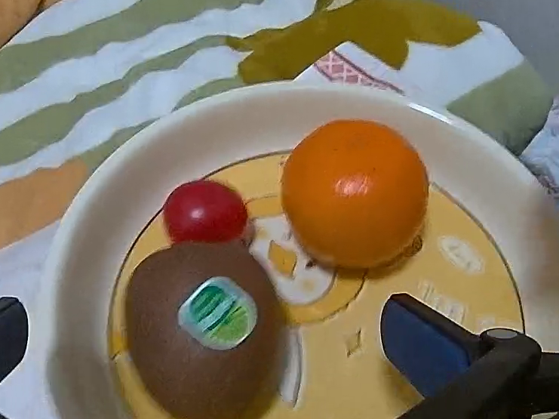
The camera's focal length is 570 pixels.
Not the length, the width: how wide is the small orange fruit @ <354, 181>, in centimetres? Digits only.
5.6
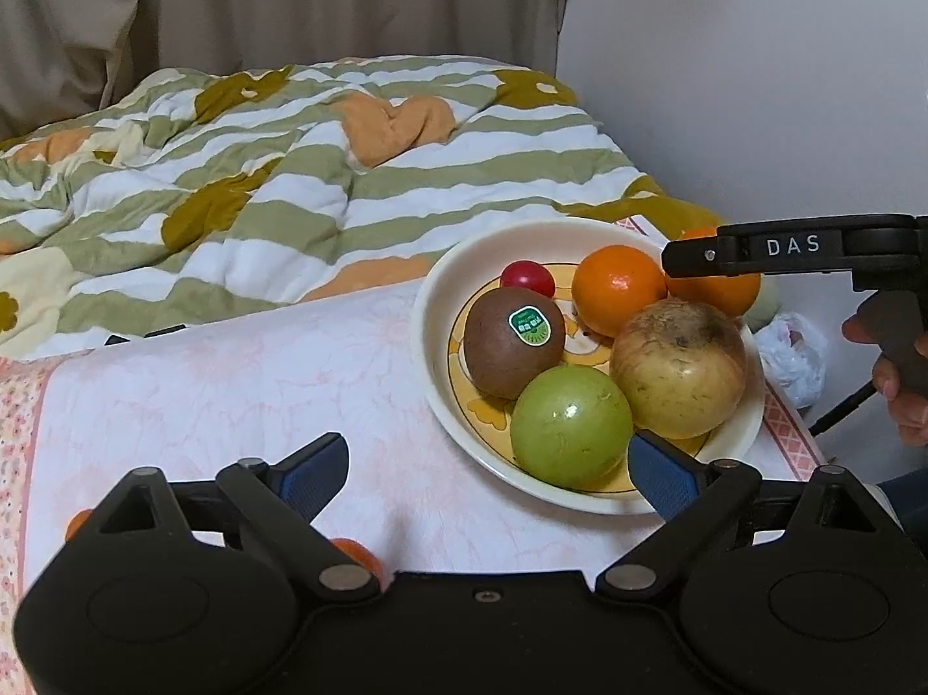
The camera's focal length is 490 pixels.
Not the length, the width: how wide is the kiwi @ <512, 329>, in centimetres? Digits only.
5.0
